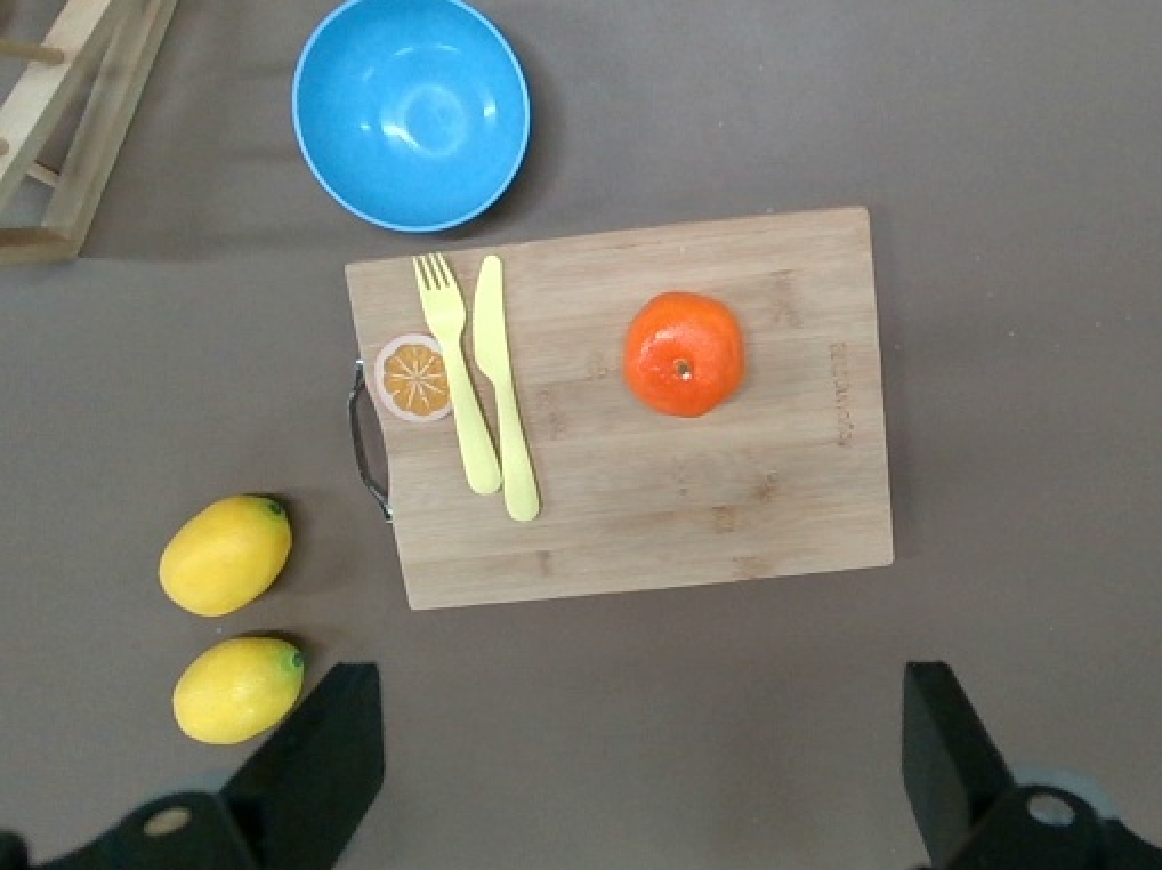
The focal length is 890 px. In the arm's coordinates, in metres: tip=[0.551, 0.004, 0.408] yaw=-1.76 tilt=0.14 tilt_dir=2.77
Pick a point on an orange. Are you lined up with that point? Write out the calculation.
Orange: pixel (683, 357)
Spot straight below the gripper: (698, 322)
Gap right in the image ~ -0.009 m
Gap up in the image ~ -0.019 m
Image right, in the arm's axes = (cos(yaw), sin(yaw)) = (cos(-1.76), sin(-1.76)) = (-0.188, -0.982)
Image up, in the arm's axes = (-sin(yaw), cos(yaw)) = (0.982, -0.188)
Move = gap right * image right + gap up * image up = -0.009 * (-0.188, -0.982) + (-0.019) * (0.982, -0.188) = (-0.017, 0.012) m
New position = tip + move = (0.551, 0.004) + (-0.017, 0.012) = (0.534, 0.016) m
Distance to move = sqrt((-0.017)**2 + 0.012**2) = 0.021 m
Lined up (within 0.02 m)? 0.021 >= 0.02, so no
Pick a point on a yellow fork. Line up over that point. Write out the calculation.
Yellow fork: pixel (457, 371)
Spot straight below the gripper: (698, 322)
Gap right in the image ~ -0.155 m
Gap up in the image ~ -0.038 m
Image right, in the arm's axes = (cos(yaw), sin(yaw)) = (cos(-1.76), sin(-1.76)) = (-0.188, -0.982)
Image up, in the arm's axes = (-sin(yaw), cos(yaw)) = (0.982, -0.188)
Move = gap right * image right + gap up * image up = -0.155 * (-0.188, -0.982) + (-0.038) * (0.982, -0.188) = (-0.008, 0.159) m
New position = tip + move = (0.551, 0.004) + (-0.008, 0.159) = (0.543, 0.163) m
Distance to move = sqrt((-0.008)**2 + 0.159**2) = 0.159 m
Lined up before moving (within 0.02 m)? 0.159 >= 0.02, so no
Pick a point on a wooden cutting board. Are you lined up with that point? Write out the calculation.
Wooden cutting board: pixel (626, 521)
Spot straight below the gripper: (698, 322)
Gap right in the image ~ -0.051 m
Gap up in the image ~ -0.141 m
Image right, in the arm's axes = (cos(yaw), sin(yaw)) = (cos(-1.76), sin(-1.76)) = (-0.188, -0.982)
Image up, in the arm's axes = (-sin(yaw), cos(yaw)) = (0.982, -0.188)
Move = gap right * image right + gap up * image up = -0.051 * (-0.188, -0.982) + (-0.141) * (0.982, -0.188) = (-0.129, 0.077) m
New position = tip + move = (0.551, 0.004) + (-0.129, 0.077) = (0.422, 0.081) m
Distance to move = sqrt((-0.129)**2 + 0.077**2) = 0.150 m
Lined up (within 0.02 m)? 0.150 >= 0.02, so no
